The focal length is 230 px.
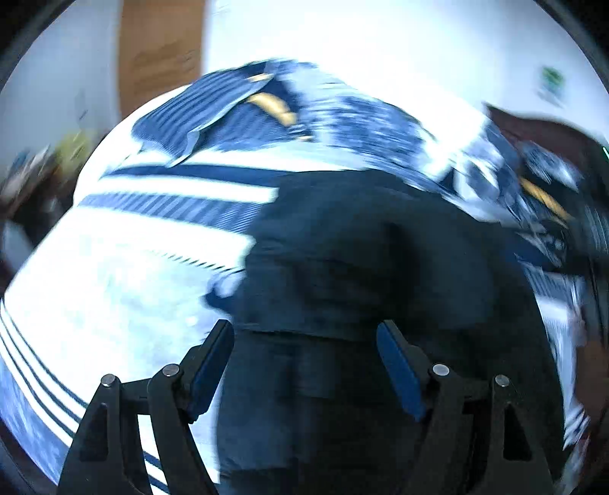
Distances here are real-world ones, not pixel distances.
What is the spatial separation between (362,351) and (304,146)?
2.180ft

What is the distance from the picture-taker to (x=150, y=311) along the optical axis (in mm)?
243

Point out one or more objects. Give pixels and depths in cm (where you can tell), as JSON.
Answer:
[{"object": "large dark garment", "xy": [362, 248]}, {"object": "blue striped pillow", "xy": [213, 110], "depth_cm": 55.7}]

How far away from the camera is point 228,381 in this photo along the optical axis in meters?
0.180

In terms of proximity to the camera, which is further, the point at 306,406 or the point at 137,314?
the point at 137,314

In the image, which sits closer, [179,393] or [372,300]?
[179,393]

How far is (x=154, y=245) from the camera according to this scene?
12.80 inches

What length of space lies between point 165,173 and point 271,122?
0.370 meters

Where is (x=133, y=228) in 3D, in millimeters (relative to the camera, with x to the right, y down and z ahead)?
(-321, -65, 351)

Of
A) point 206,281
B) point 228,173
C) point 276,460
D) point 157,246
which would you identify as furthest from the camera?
point 228,173

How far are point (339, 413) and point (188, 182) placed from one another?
0.536m

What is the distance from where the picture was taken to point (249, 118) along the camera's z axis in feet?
2.054

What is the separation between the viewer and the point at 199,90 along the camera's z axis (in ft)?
1.845

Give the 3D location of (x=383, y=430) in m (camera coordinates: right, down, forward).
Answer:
(0.067, 0.141, 0.152)

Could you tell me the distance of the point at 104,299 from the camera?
23.9 centimetres

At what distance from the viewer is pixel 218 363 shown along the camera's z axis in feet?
0.286

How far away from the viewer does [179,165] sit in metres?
0.548

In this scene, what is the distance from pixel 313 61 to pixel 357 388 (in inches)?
39.63
